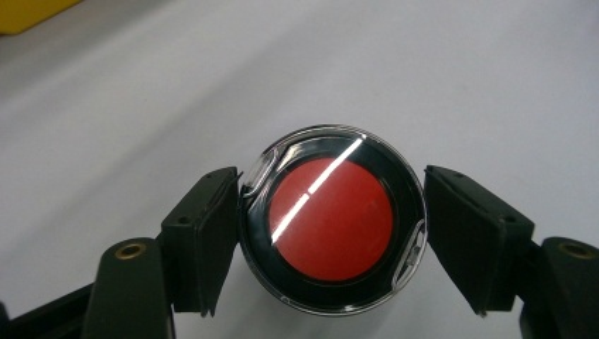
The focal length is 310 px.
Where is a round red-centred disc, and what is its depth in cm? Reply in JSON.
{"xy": [331, 212], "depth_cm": 8.6}
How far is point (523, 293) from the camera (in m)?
0.064
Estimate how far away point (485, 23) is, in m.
0.206
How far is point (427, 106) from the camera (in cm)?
17.5
